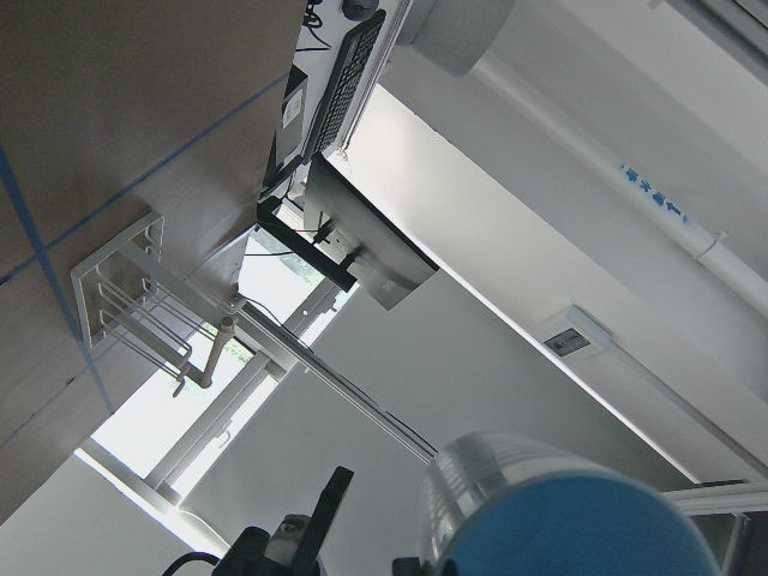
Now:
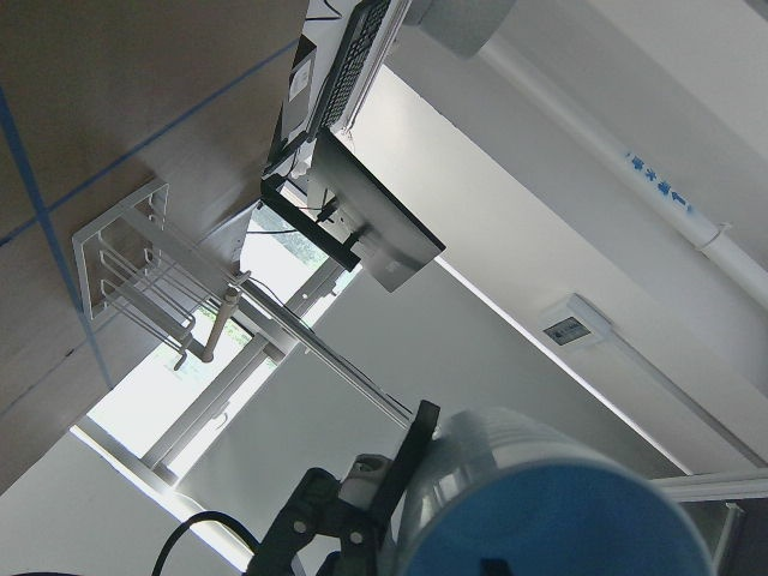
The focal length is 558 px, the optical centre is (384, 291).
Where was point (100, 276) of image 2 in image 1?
[98, 307]
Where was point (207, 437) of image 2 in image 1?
[209, 456]
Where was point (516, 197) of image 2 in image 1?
[512, 211]
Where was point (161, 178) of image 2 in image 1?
[157, 211]
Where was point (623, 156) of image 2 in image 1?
[617, 168]
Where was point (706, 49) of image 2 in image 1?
[696, 62]
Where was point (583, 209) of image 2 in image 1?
[579, 221]
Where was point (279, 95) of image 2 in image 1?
[271, 125]
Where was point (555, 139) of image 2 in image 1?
[549, 153]
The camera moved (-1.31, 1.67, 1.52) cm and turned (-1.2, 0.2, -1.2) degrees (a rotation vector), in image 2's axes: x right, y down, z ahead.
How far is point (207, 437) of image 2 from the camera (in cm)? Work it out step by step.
In image 1: (209, 456)
Lens distortion: small
Without the rotation = (209, 456) rotated by (1.2, -0.2, 1.2) degrees = (205, 440)
Shift in y = 440 - 437 = 3 px, too small to triangulate
Estimated depth: about 256.7 cm
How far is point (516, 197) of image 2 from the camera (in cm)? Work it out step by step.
In image 1: (512, 211)
Lens distortion: small
Without the rotation = (512, 211) rotated by (1.2, -0.2, 1.2) degrees = (512, 202)
Shift in y = 202 - 197 = 5 px, too small to triangulate
Estimated depth: about 239.2 cm
